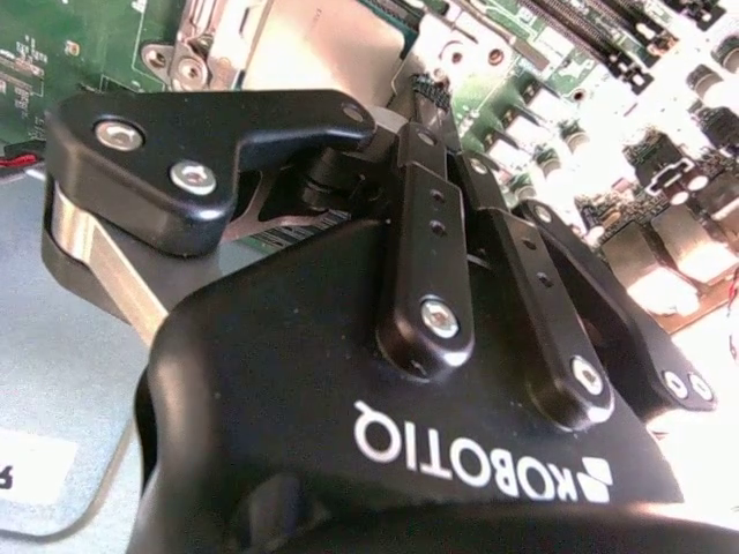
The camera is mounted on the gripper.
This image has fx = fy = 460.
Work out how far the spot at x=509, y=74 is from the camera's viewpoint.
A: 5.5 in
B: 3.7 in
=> A
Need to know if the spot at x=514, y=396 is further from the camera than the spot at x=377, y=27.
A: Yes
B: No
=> B
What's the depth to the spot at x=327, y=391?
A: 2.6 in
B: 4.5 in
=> A
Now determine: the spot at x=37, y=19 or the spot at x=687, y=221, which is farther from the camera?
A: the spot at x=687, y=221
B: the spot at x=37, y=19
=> A
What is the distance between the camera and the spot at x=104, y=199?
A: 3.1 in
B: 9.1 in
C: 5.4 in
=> A
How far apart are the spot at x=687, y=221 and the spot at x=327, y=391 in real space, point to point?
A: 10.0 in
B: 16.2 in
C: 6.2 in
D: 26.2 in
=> C
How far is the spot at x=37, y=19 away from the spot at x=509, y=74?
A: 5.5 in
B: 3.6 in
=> A
